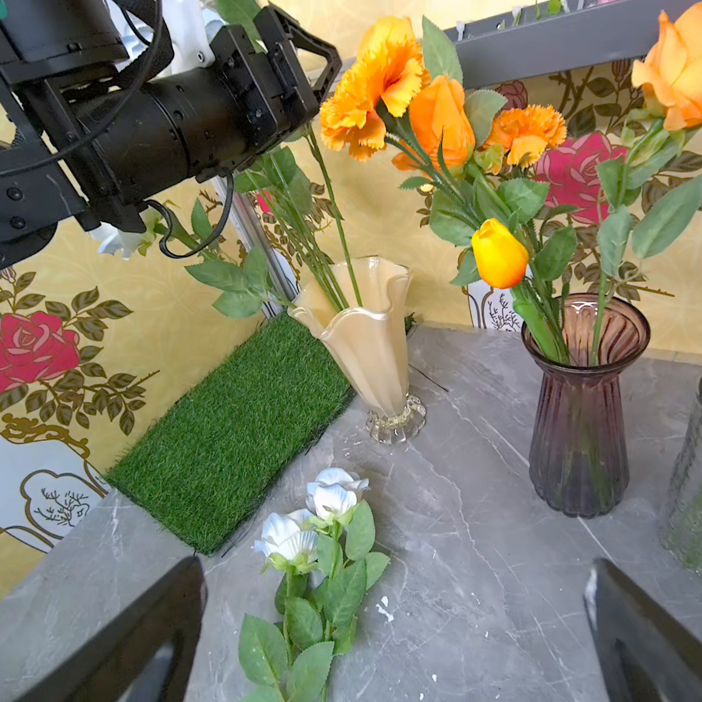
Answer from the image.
If you cropped inward from the right edge of this photo, which would be cut off first, the cream-amber vase at <361, 334> or the purple vase at <576, 459>?
the purple vase
Would shoving the purple vase at <576, 459> rightward bring it closer to the middle of the picture?
no
If you stood in front of the camera, facing it, which way, left or right, would you turn your head to look straight at the flower at <26, 352>?
right
